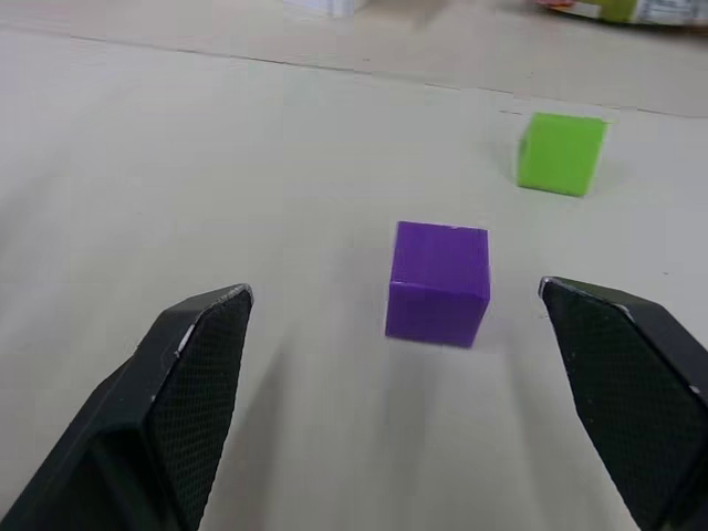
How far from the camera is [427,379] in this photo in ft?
0.403

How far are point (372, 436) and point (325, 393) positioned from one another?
0.017 meters

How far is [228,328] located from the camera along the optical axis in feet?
0.281

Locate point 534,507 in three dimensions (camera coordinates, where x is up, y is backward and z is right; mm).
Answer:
(-55, -96, 41)

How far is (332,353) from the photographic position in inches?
5.01

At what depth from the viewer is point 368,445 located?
0.109 m

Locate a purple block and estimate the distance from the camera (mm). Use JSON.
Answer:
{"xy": [437, 281], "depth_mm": 115}

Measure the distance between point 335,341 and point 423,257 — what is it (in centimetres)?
3.7

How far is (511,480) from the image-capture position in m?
0.101

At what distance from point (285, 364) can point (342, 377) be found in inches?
0.65

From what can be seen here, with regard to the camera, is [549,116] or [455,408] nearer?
[455,408]

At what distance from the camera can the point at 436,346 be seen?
0.131 metres

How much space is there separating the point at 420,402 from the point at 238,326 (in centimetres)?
5.5

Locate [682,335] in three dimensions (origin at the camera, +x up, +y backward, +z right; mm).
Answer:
(-11, -66, 51)

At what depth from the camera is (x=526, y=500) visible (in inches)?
3.84

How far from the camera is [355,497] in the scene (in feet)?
0.328

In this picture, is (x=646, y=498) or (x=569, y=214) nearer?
(x=646, y=498)

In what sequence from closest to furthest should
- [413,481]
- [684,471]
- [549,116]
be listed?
[684,471]
[413,481]
[549,116]

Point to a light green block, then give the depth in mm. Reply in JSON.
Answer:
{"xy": [562, 154], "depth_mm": 176}
